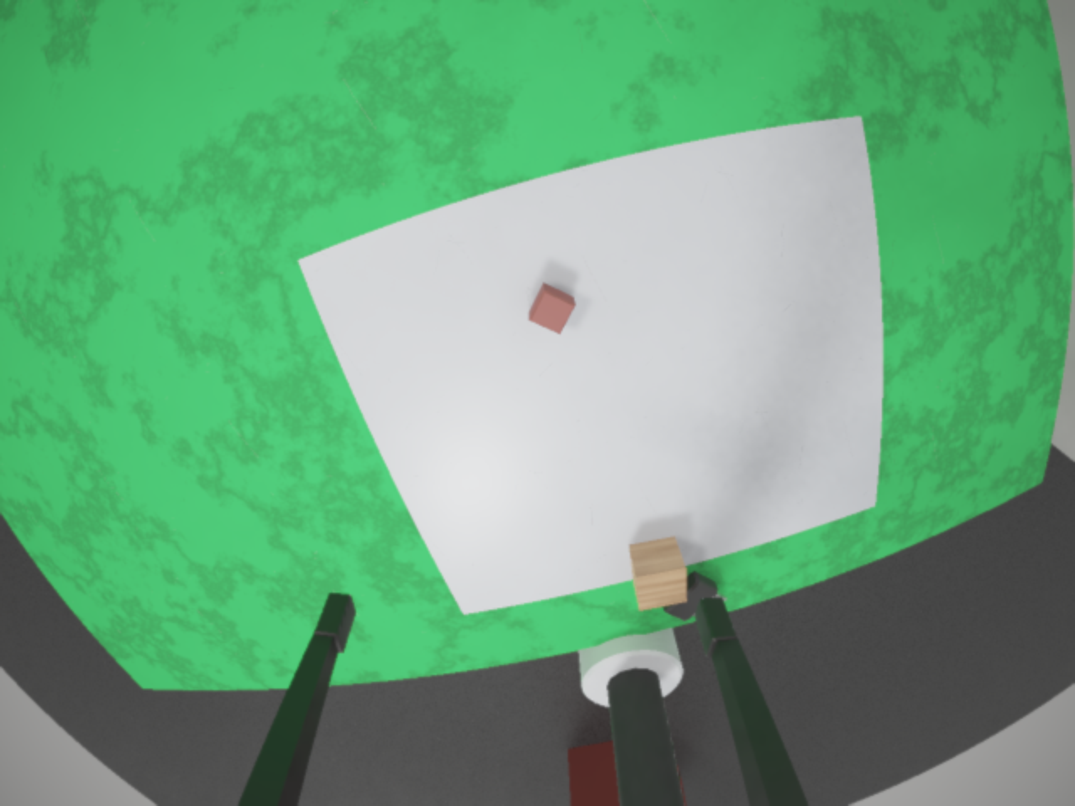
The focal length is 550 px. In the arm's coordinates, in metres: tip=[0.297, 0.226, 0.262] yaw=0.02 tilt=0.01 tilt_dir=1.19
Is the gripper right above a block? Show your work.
Block: at (657, 573)
Going straight down, the gripper lands at: (527, 357)
Gap right in the image ≈ 0.090 m
Gap up in the image ≈ -0.140 m
Image right, in the arm's axes = (cos(yaw), sin(yaw)) = (cos(0.02), sin(0.02)) = (1.000, 0.020)
Image up, in the arm's axes = (-sin(yaw), cos(yaw)) = (-0.020, 1.000)
Move = gap right × image right + gap up × image up = 0.090 × (1.000, 0.020) + (-0.140) × (-0.020, 1.000) = (0.093, -0.138) m
New position = tip + move = (0.297, 0.226) + (0.093, -0.138) = (0.390, 0.088) m
Length of the move = √(0.093² + (-0.138)²) = 0.166 m
Lined up (within 0.02 m)? 0.166 ≥ 0.02, so no
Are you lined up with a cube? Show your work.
Cube: at (551, 308)
Going straight down, the gripper lands at: (527, 357)
Gap right in the image ≈ 0.013 m
Gap up in the image ≈ 0.036 m
Image right, in the arm's axes = (cos(yaw), sin(yaw)) = (cos(0.02), sin(0.02)) = (1.000, 0.020)
Image up, in the arm's axes = (-sin(yaw), cos(yaw)) = (-0.020, 1.000)
Move = gap right × image right + gap up × image up = 0.013 × (1.000, 0.020) + 0.036 × (-0.020, 1.000) = (0.012, 0.036) m
New position = tip + move = (0.297, 0.226) + (0.012, 0.036) = (0.309, 0.262) m
Length of the move = √(0.012² + 0.036²) = 0.038 m
Lined up (within 0.02 m)? 0.038 ≥ 0.02, so no
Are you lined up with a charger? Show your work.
Charger: at (696, 590)
Going straight down, the gripper lands at: (527, 357)
Gap right in the image ≈ 0.129 m
Gap up in the image ≈ -0.177 m
Image right, in the arm's axes = (cos(yaw), sin(yaw)) = (cos(0.02), sin(0.02)) = (1.000, 0.020)
Image up, in the arm's axes = (-sin(yaw), cos(yaw)) = (-0.020, 1.000)
Move = gap right × image right + gap up × image up = 0.129 × (1.000, 0.020) + (-0.177) × (-0.020, 1.000) = (0.133, -0.174) m
New position = tip + move = (0.297, 0.226) + (0.133, -0.174) = (0.430, 0.052) m
Length of the move = √(0.133² + (-0.174)²) = 0.219 m
Lined up (within 0.02 m)? 0.219 ≥ 0.02, so no
